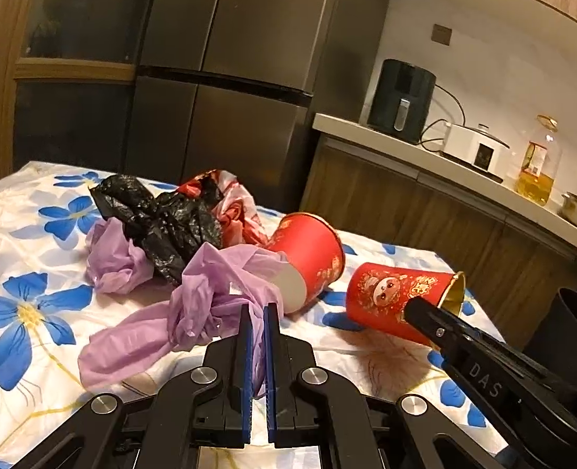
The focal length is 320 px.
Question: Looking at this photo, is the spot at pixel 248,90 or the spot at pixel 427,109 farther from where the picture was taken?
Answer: The spot at pixel 427,109

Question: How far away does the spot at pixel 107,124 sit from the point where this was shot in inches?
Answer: About 42.8 inches

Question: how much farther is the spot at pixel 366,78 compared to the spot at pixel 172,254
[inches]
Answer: About 40.5 inches

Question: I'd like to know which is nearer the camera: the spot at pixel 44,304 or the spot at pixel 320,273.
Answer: The spot at pixel 44,304

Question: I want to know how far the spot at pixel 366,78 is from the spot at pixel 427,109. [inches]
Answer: About 12.1 inches

